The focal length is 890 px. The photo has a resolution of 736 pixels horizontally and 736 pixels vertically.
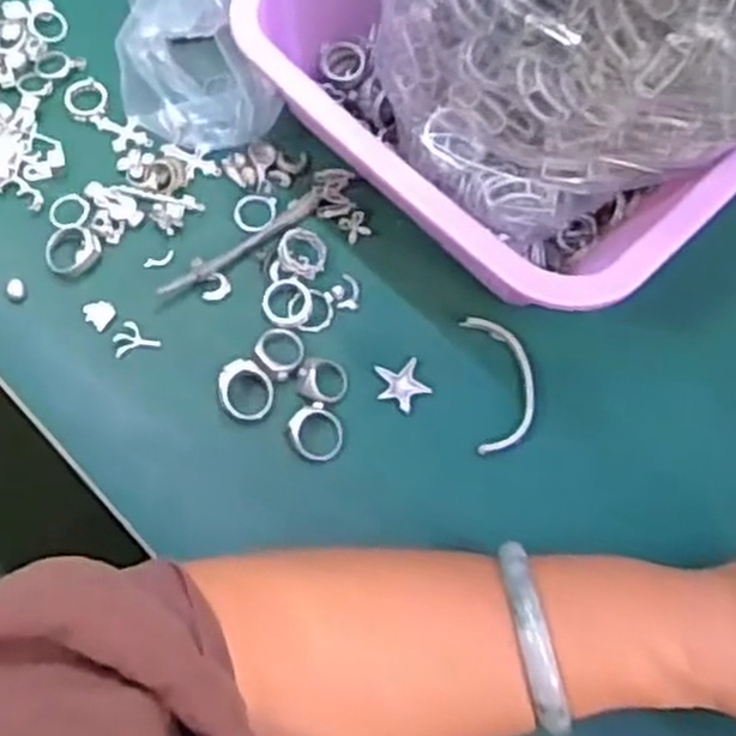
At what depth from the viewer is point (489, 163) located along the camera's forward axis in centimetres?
40.2

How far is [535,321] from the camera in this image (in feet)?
1.451

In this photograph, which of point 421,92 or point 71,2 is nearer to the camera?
point 421,92

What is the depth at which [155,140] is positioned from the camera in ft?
1.481

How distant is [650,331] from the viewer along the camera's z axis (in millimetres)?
451

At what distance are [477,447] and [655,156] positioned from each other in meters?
0.145

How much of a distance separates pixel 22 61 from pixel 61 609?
12.79 inches

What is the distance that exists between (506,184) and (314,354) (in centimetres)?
11.7

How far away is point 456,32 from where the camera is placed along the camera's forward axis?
1.194ft

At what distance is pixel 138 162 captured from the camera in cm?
44.6

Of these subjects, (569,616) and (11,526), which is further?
(11,526)

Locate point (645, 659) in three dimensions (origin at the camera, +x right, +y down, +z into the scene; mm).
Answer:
(91, 97, 334)

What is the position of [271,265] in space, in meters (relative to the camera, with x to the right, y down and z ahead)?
(-0.048, -0.052, 0.434)

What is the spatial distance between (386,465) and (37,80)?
0.276 metres

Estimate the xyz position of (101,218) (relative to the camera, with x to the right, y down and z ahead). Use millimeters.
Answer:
(-135, -76, 429)

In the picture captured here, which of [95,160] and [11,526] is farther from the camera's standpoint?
[11,526]

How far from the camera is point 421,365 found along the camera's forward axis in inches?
16.86

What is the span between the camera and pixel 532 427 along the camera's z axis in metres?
0.426

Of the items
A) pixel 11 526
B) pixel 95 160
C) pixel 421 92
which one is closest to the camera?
pixel 421 92

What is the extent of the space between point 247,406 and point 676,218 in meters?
0.198

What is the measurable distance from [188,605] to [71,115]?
0.276 metres

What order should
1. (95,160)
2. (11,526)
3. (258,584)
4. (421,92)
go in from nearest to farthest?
(258,584) → (421,92) → (95,160) → (11,526)

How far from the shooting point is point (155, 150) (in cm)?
44.9
